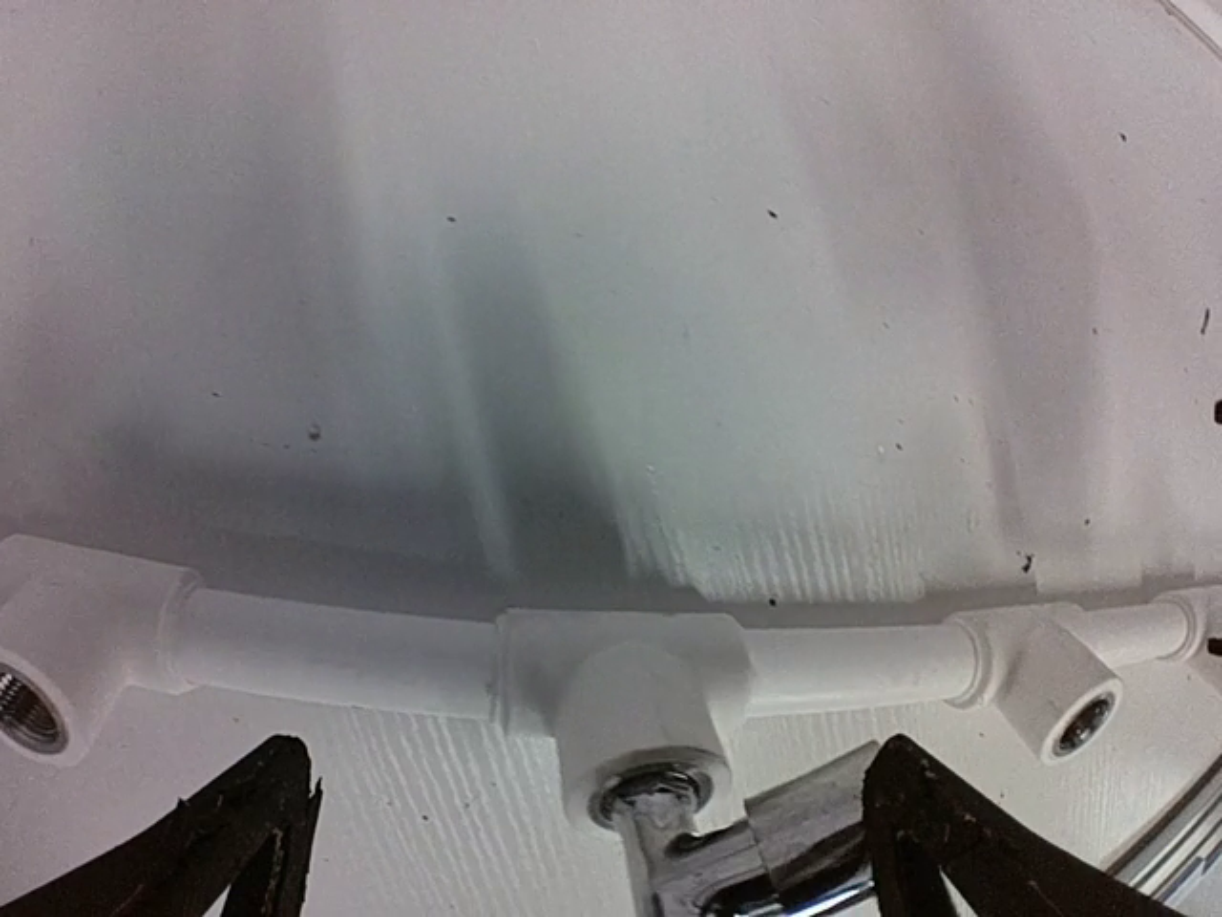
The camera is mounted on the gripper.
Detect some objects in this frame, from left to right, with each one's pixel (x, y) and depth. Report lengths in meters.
- white plastic pipe: [231, 640]; 0.139 m
- white plastic pipe: [797, 671]; 0.167 m

